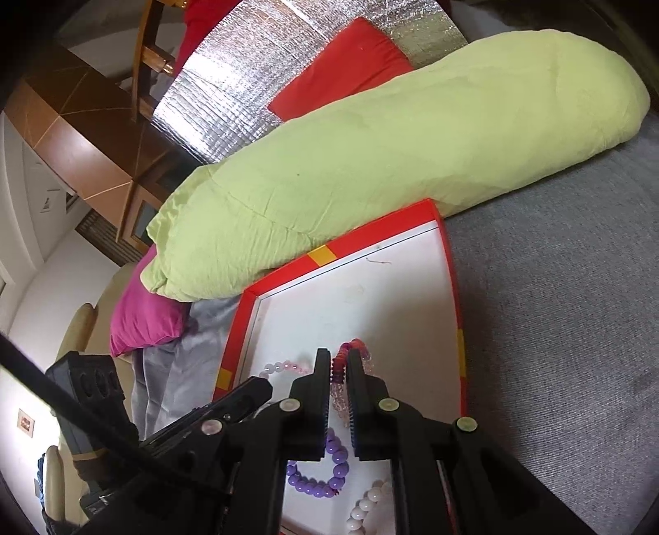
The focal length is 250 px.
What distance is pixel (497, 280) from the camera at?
Roughly 0.147 meters.
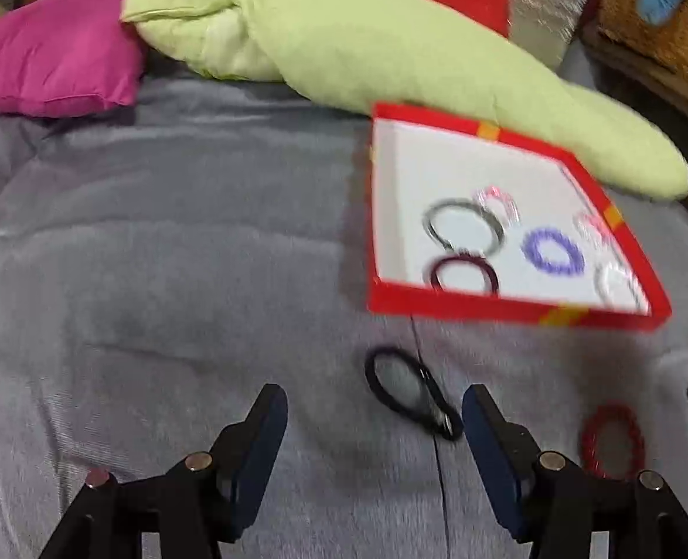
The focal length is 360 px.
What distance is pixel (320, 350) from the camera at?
Roughly 0.201 meters.
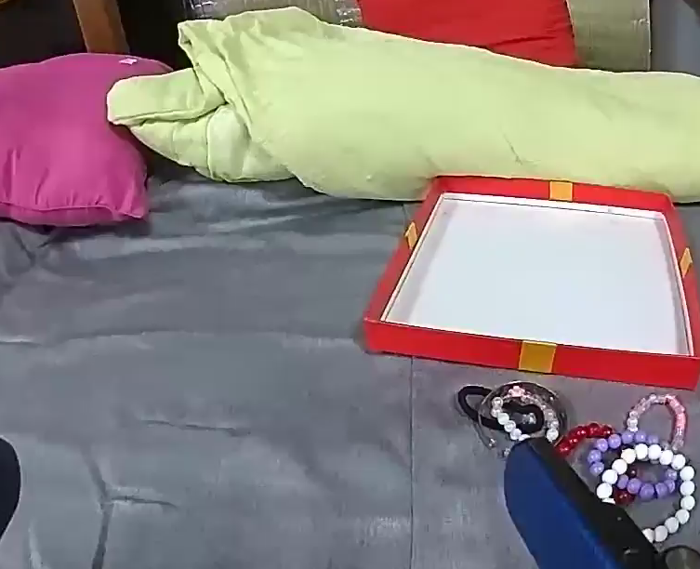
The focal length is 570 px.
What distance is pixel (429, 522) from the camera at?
Roughly 0.323 meters.
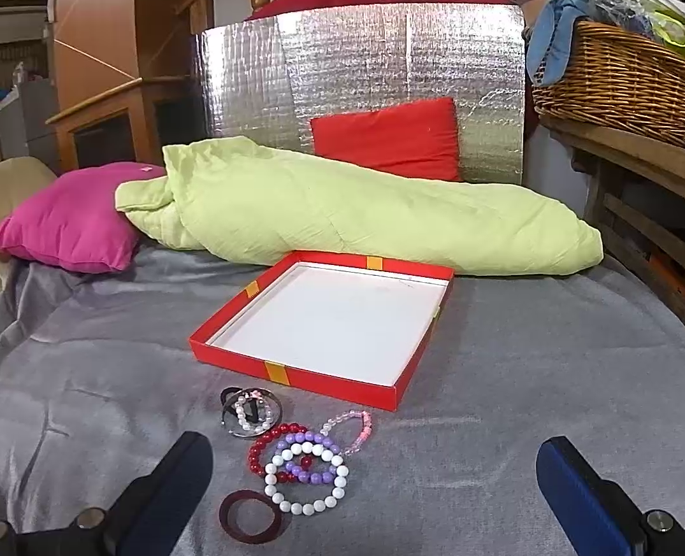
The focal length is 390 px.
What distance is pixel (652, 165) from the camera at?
Roughly 0.474 meters.
